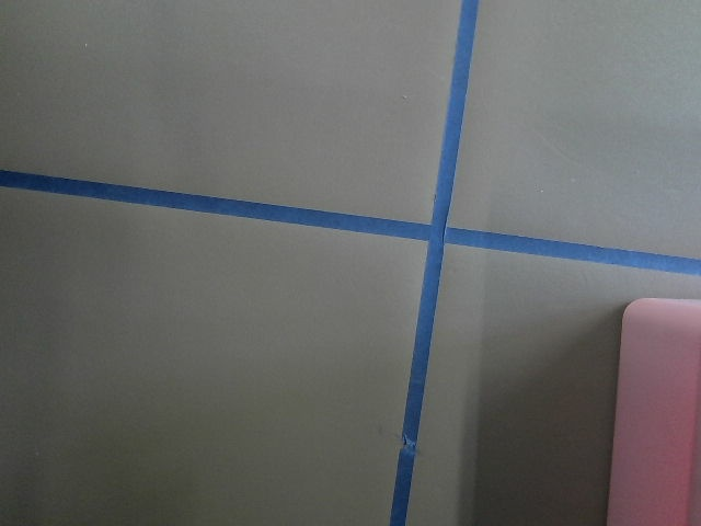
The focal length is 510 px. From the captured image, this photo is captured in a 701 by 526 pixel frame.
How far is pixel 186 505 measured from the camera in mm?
325

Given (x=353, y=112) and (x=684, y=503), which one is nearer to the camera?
(x=684, y=503)

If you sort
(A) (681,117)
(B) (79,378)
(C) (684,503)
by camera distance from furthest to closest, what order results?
1. (B) (79,378)
2. (A) (681,117)
3. (C) (684,503)

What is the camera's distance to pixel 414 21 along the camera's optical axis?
0.301m

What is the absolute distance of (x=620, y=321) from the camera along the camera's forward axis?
31.0cm

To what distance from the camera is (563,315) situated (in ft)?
1.020

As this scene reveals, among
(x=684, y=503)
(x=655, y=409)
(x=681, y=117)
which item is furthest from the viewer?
(x=681, y=117)

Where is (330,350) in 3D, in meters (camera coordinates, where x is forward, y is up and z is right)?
(0.316, -0.052, -0.013)

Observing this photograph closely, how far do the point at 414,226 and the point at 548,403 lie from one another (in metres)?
0.137

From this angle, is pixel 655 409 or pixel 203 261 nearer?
pixel 655 409

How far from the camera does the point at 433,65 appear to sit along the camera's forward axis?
0.992ft

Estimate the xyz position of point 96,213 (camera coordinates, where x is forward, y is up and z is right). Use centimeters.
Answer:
(31.4, 3.3, -15.7)

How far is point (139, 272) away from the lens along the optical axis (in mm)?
316

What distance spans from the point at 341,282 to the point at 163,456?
158 mm

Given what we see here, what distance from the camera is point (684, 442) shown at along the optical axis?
9.25 inches

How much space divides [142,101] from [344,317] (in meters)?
0.179

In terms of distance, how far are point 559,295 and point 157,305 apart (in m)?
0.247

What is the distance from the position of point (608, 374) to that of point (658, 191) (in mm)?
115

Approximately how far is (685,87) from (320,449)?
0.310 m

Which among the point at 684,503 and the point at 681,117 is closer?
the point at 684,503

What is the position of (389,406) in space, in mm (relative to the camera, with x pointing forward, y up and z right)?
(317, -87, 24)

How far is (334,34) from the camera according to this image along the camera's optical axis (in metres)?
0.303

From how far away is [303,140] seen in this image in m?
0.308
